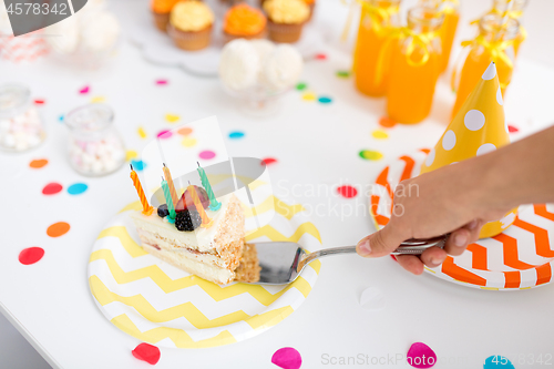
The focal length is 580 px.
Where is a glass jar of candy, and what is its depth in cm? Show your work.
Position in the image: (94, 141)
Edge pixels: (85, 105), (102, 174)
Apparent span = √((102 - 85)² + (174 - 105)²) = 71 px
Real span ≈ 8.2 cm
Distance = focal length × real span / apparent span = 580 × 8.2 / 71 = 67.0 cm
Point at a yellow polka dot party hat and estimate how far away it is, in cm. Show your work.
Position in the image: (474, 135)
Edge pixels: (481, 237), (490, 64)
Apparent span = √((490 - 481)² + (237 - 64)²) = 173 px
Real span ≈ 15.9 cm
Distance = focal length × real span / apparent span = 580 × 15.9 / 173 = 53.3 cm
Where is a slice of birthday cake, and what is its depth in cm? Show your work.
Position in the image: (201, 237)
Edge pixels: (133, 213), (256, 259)
Apparent span = √((256 - 133)² + (259 - 213)²) = 131 px
Real span ≈ 12.6 cm
Distance = focal length × real span / apparent span = 580 × 12.6 / 131 = 55.8 cm
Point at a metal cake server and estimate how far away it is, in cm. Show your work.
Position in the image: (297, 257)
Edge pixels: (259, 264), (445, 239)
Apparent span = √((445 - 259)² + (264 - 239)²) = 188 px
Real span ≈ 18.1 cm
Distance = focal length × real span / apparent span = 580 × 18.1 / 188 = 55.8 cm
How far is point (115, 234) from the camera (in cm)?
58.8
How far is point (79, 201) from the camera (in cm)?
63.9
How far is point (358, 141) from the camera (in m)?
0.726
